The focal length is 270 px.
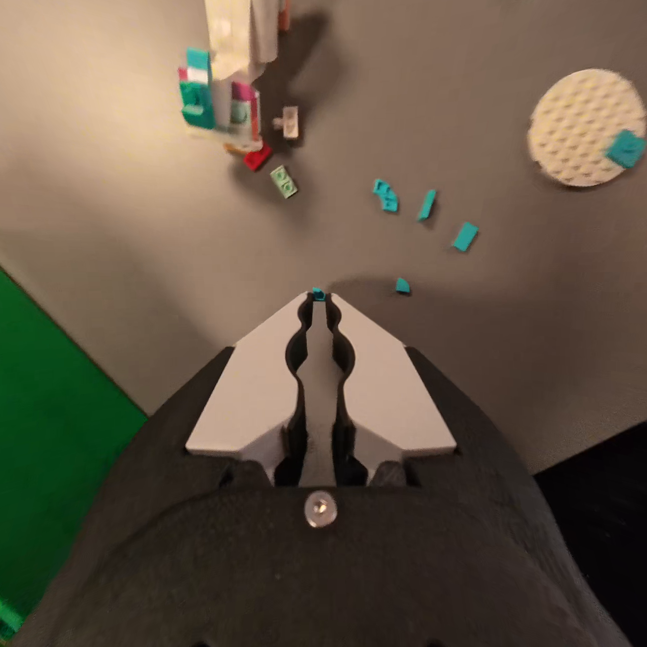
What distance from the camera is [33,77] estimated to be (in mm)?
156

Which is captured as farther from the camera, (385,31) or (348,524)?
(385,31)

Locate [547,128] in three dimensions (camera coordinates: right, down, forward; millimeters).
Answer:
(131, -114, 159)

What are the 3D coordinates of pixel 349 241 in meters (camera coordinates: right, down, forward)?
(0.016, -0.050, 0.167)

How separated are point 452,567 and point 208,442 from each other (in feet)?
0.177

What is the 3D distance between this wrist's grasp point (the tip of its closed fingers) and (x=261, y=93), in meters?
0.125

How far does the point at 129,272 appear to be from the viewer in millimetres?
167

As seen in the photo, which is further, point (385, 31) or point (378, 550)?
point (385, 31)

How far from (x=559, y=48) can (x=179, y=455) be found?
271 mm

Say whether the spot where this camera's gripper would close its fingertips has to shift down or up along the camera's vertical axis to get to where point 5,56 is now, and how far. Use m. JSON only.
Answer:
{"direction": "up", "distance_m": 0.137}

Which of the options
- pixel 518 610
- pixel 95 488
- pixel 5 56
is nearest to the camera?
pixel 518 610

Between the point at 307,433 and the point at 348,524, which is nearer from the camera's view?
the point at 348,524

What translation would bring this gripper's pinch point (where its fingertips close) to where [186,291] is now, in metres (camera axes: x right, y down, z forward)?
(-0.086, -0.005, 0.017)

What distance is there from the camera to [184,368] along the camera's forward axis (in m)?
0.173

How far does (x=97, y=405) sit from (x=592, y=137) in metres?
0.321

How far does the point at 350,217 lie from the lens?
16.6 centimetres

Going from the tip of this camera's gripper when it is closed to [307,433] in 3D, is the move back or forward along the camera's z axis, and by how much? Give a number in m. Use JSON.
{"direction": "forward", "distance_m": 0.026}

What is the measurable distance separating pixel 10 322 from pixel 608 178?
345 millimetres

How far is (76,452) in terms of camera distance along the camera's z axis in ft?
0.402

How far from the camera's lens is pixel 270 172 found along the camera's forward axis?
6.40 inches

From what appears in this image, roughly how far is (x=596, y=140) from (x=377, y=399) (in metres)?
0.211

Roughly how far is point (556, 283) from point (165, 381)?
254 millimetres

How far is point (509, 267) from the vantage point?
169 millimetres

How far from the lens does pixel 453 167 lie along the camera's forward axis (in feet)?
0.535

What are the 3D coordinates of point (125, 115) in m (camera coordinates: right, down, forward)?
(-0.116, -0.122, 0.159)

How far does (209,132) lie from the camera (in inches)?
4.98

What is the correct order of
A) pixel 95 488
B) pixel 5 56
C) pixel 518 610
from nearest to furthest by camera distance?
pixel 518 610 < pixel 95 488 < pixel 5 56
